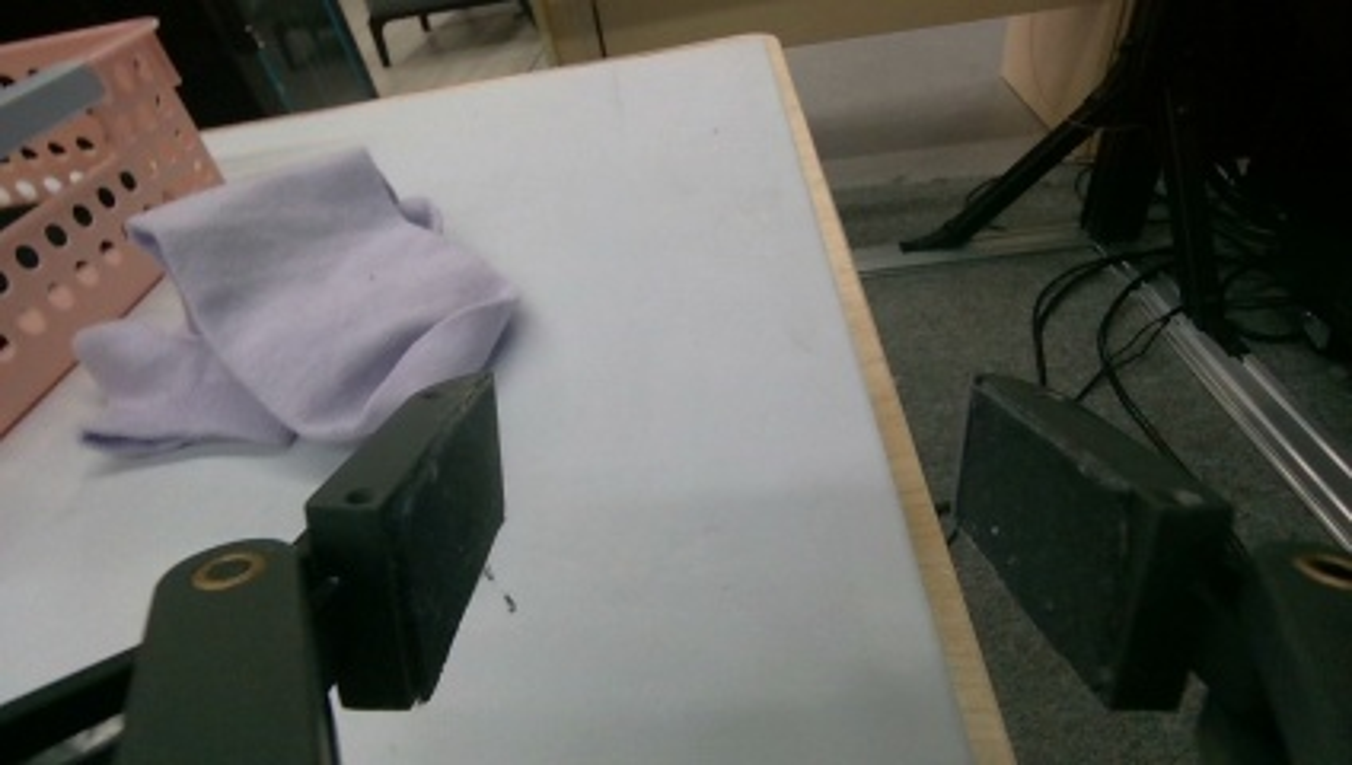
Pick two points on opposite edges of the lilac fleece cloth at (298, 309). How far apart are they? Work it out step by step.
Actual span ≈ 13.2 cm
Edge pixels: (88, 366), (479, 261)
Span in pixels = √((479 - 88)² + (366 - 261)²) = 405 px
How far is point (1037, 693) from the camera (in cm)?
72.6
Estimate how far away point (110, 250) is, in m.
0.277
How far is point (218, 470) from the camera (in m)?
0.197
